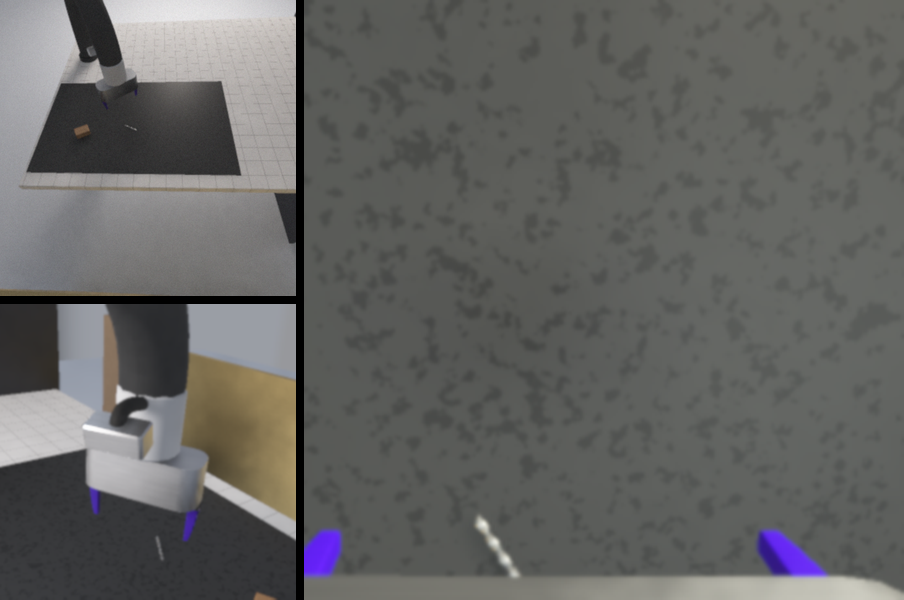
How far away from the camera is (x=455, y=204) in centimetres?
20.6

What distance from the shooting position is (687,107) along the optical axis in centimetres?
21.4

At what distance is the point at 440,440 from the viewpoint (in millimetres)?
225

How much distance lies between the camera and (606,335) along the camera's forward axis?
0.748 ft

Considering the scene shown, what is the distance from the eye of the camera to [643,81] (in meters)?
0.21

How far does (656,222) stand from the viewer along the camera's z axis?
0.22 m

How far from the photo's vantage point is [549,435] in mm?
233

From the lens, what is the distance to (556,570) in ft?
0.81

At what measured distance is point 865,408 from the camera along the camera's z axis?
0.835 feet
